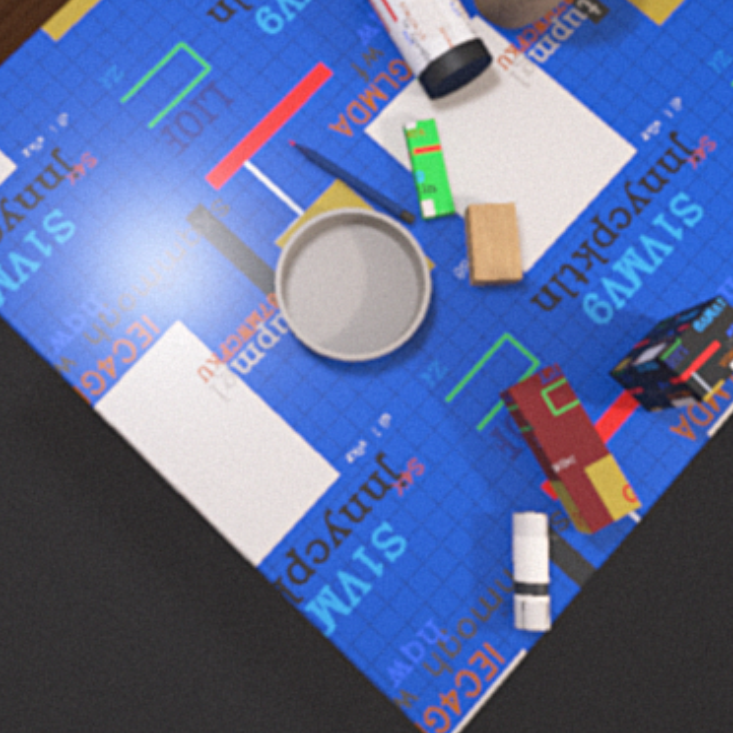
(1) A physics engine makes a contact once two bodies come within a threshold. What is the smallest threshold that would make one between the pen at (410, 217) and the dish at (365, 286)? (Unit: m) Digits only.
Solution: 0.012
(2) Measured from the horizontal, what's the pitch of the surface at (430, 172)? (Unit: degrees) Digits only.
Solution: 0
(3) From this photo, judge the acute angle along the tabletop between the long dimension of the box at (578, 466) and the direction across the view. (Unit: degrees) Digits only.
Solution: 61
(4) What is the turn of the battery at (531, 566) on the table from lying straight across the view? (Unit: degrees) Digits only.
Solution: 89
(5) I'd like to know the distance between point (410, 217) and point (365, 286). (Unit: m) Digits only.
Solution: 0.057
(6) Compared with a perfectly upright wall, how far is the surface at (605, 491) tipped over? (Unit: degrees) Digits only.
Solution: 90
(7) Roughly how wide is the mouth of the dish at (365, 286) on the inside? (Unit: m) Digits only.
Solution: 0.095
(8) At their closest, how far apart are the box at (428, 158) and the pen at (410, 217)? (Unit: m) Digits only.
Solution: 0.004
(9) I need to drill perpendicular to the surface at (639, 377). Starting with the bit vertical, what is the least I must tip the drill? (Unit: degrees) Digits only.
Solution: 90
